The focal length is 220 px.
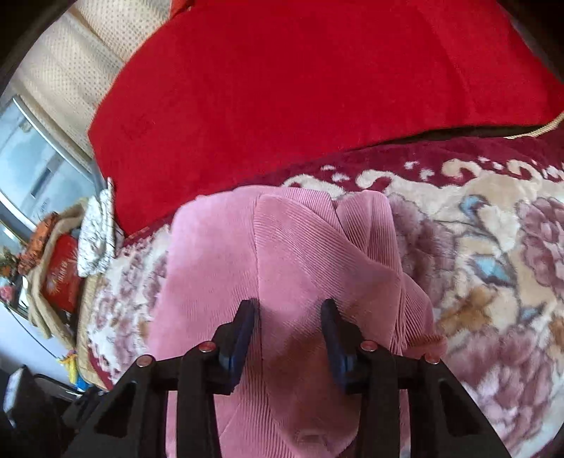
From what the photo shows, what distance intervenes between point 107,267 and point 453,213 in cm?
91.7

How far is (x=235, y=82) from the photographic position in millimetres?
304

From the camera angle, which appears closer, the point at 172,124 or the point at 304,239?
the point at 304,239

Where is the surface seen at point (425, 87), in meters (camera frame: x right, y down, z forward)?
(0.199, -0.229, 0.194)

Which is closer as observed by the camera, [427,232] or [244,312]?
[244,312]

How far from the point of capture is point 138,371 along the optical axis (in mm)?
56

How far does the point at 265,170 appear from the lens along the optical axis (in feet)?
1.191

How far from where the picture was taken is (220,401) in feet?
0.333

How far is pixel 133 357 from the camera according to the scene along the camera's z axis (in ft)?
0.881

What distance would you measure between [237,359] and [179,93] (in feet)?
1.685

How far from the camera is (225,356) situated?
0.070 metres

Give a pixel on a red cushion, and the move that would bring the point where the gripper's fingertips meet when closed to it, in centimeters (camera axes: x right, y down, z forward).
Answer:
(317, 88), offset (4.8, -28.4, 13.6)

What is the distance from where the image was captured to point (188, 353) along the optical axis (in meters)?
0.068

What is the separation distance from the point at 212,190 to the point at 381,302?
0.407 m

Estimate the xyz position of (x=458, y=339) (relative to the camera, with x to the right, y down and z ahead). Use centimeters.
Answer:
(13.3, 7.0, 11.7)

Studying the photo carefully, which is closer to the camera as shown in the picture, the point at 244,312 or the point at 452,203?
the point at 244,312

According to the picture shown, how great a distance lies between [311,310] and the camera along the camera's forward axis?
11.1 centimetres

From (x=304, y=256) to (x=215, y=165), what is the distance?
1.167 ft
